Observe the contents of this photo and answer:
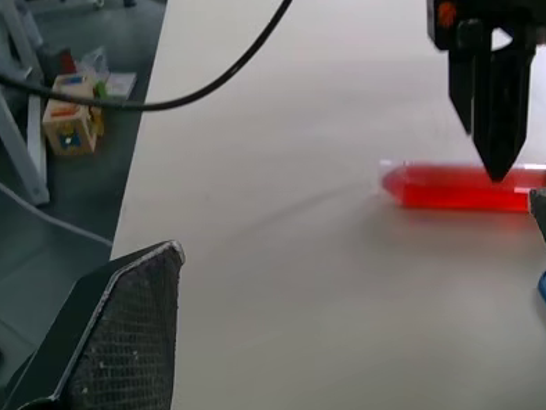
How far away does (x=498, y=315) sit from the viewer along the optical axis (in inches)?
10.63

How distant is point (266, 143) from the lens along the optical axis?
38.8 centimetres

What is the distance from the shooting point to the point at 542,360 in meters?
0.25

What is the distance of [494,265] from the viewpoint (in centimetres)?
29.7

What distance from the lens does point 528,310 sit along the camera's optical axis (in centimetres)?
27.2

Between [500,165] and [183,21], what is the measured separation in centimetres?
40.6

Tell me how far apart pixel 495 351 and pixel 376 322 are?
0.191 feet

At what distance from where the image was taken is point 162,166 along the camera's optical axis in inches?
14.40

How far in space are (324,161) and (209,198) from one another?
8.4cm

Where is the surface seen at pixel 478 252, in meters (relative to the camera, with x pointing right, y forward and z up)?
(0.117, 0.304, -0.027)

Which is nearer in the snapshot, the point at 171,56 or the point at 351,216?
the point at 351,216

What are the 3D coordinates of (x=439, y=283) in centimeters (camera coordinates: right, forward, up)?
(8.9, 28.7, -4.2)

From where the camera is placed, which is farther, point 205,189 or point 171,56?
point 171,56

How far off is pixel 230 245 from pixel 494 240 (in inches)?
6.01

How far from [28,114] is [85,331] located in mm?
1765

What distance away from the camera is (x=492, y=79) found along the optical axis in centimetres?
26.5

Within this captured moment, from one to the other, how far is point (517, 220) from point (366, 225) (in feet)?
0.31

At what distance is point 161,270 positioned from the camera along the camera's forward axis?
0.09 meters

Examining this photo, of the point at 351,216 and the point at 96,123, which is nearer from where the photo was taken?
the point at 351,216

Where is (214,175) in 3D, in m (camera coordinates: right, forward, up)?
(-0.038, 0.359, 0.019)

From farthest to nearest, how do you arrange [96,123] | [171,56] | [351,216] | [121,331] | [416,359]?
[96,123] > [171,56] > [351,216] > [416,359] > [121,331]

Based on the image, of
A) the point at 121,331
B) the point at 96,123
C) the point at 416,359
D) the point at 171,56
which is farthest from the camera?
the point at 96,123

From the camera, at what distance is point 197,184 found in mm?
351
